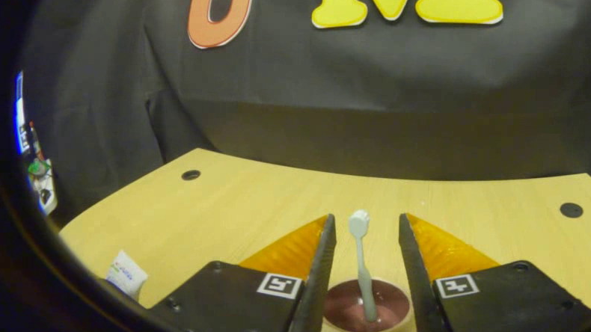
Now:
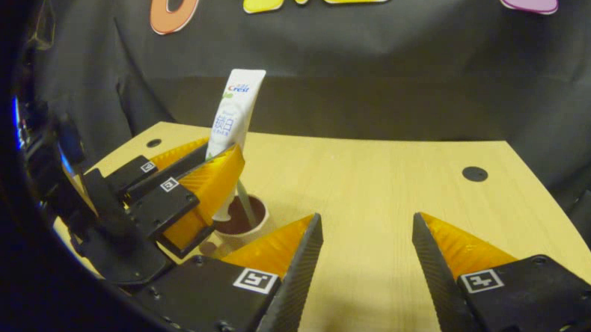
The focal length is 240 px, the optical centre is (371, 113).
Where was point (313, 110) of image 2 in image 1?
[402, 149]
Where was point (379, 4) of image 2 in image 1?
[487, 27]
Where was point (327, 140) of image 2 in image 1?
[415, 183]
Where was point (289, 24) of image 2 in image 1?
[374, 44]
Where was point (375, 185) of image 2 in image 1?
[488, 238]
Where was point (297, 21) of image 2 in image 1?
[383, 41]
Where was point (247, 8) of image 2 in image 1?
[317, 22]
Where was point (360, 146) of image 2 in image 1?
[456, 190]
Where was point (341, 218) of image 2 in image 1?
hidden
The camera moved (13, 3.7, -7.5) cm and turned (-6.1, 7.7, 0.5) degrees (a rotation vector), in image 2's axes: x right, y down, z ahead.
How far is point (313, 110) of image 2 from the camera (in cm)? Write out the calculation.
Match in image 1: (402, 149)
Lens distortion: small
With the camera's turn undone = (402, 149) rotated by (6.1, -7.7, -0.5) degrees = (370, 123)
Disparity in x = 370 - 313 = 57 px
Pixels from centre = 370 - 371 = -1 px
Depth = (focal length × move right - pixels from centre × move ahead) / disparity = (240 × 13 - (-1) × (-7.5)) / 57 = (3120 - 7.5) / 57 = 3112.5 / 57 = 54.6 cm
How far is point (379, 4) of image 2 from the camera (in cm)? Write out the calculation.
Match in image 1: (487, 27)
Lens distortion: too large to triangulate
Estimated depth ≈ 42.2 cm
